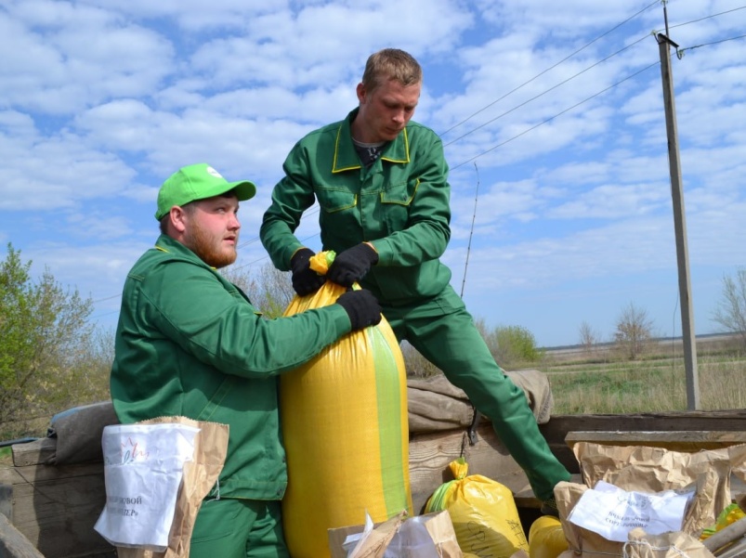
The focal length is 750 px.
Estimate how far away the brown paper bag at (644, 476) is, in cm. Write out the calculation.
Edges: (582, 475), (729, 482)
Actual size ≈ 35.8 cm
Apparent size = √((729 - 582)² + (482 - 475)²) = 147 px
Depth = focal length × actual size / apparent size = 750 × 35.8 / 147 = 182.7 cm
